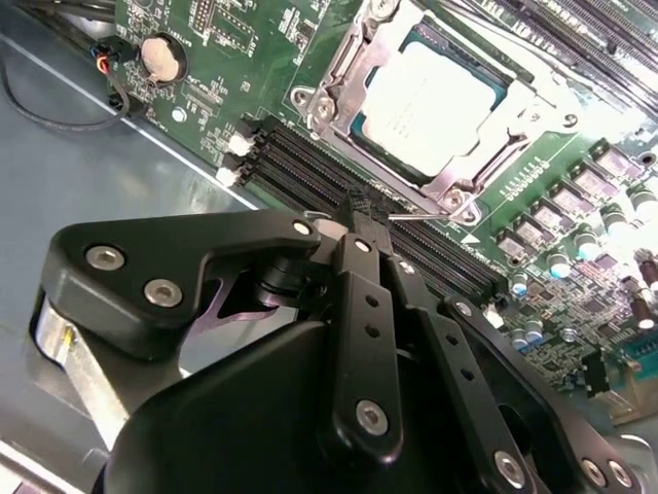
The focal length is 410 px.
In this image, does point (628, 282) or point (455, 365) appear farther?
point (628, 282)

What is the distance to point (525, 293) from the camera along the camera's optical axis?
0.663 ft

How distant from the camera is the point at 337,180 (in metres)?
0.20

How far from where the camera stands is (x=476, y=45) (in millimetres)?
145

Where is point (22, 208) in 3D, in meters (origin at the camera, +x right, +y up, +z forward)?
(-0.121, 0.014, 0.160)

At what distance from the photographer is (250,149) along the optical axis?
19.0 cm

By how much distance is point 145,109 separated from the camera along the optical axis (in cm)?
21.6

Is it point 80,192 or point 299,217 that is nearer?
point 299,217

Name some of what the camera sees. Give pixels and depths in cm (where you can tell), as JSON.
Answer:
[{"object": "cpu cover", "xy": [331, 63], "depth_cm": 16.5}, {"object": "thin wire locking lever", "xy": [417, 217]}]

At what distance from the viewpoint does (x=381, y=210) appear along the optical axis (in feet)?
0.51

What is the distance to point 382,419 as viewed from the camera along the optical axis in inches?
2.50

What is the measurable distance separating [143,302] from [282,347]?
2.6 cm

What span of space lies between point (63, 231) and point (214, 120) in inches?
5.78

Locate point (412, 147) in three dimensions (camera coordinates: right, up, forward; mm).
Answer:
(36, 41, 170)

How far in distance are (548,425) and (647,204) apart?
0.368ft

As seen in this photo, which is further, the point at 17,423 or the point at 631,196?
the point at 631,196

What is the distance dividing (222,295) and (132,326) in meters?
0.03

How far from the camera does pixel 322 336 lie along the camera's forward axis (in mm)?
84
